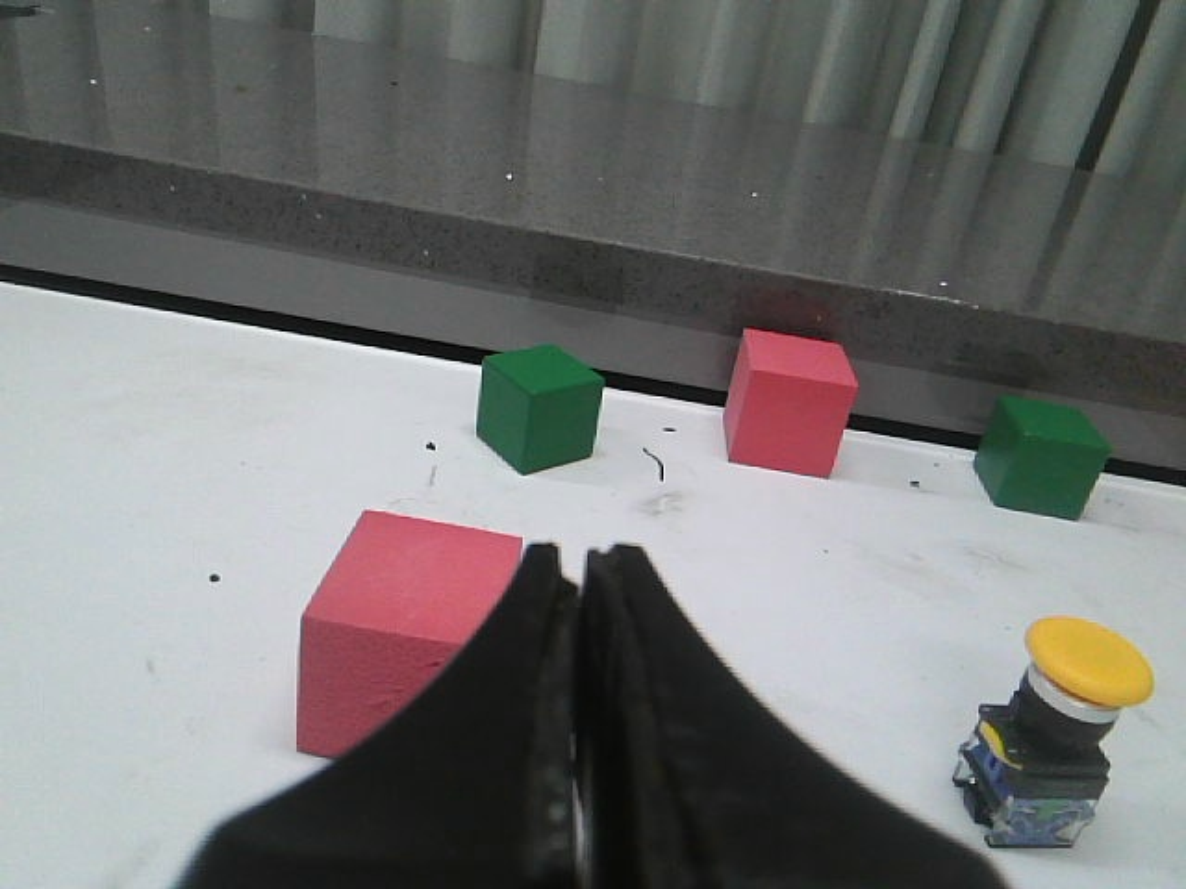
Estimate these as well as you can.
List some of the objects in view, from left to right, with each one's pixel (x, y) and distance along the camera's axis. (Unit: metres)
red cube: [401, 597], 0.287 m
green cube: [538, 406], 0.463 m
red cube: [788, 406], 0.504 m
green cube: [1034, 456], 0.509 m

